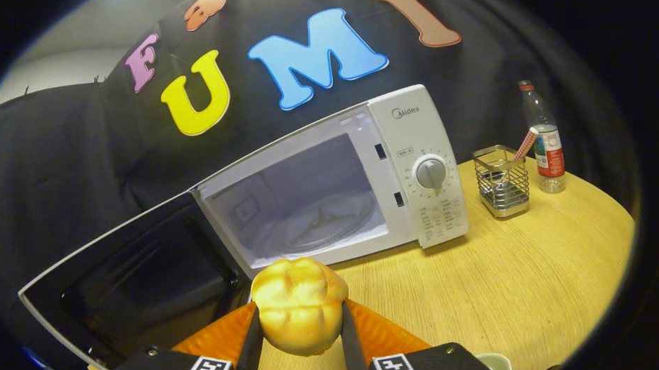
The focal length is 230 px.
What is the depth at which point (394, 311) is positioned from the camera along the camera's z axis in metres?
0.222

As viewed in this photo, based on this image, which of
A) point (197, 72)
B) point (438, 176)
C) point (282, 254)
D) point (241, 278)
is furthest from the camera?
point (197, 72)

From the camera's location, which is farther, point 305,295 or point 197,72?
point 197,72

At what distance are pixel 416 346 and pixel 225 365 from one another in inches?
3.15

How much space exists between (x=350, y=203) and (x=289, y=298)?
0.403 meters

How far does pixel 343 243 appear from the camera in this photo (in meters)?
0.355

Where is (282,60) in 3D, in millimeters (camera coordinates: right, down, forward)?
(-121, -423, 566)

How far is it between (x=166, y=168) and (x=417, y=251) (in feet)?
2.921

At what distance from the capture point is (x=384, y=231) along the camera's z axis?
1.115 ft

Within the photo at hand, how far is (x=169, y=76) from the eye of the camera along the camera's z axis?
63.5 cm

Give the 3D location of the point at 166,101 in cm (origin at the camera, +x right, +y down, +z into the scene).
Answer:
(-59.6, -39.7, 66.3)

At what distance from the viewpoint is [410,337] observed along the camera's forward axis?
0.080 m

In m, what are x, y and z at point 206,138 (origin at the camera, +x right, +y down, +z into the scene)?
(-0.405, -0.192, 0.681)

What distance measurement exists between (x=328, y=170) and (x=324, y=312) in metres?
0.452

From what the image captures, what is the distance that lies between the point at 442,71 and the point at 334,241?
22.72 inches

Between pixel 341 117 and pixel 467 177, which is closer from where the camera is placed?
pixel 341 117

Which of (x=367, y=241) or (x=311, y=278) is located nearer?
(x=311, y=278)

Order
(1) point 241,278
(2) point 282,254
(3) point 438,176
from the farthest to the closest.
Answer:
(2) point 282,254 → (1) point 241,278 → (3) point 438,176

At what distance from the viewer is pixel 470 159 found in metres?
0.587

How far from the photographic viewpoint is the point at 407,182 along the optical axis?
283 mm

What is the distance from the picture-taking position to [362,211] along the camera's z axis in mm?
437

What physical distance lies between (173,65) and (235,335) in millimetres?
994

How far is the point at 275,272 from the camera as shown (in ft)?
0.413
